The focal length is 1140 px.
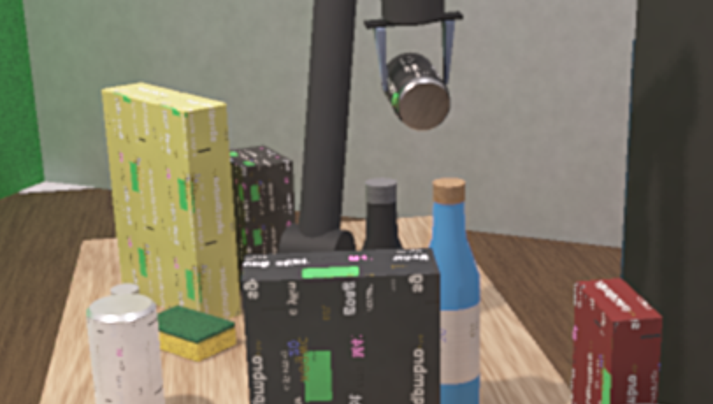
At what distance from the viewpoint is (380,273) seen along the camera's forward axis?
89.6cm

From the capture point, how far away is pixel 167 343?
4.146 feet

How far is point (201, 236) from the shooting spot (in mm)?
1310

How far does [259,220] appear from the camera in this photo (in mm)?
1394

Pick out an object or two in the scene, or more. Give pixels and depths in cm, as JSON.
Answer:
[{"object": "can", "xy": [125, 362], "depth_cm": 106.2}, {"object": "box", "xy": [343, 376], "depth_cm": 91.6}, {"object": "jar", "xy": [417, 92], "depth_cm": 138.6}]

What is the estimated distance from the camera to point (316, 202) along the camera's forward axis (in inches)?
47.41

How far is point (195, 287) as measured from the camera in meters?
1.33
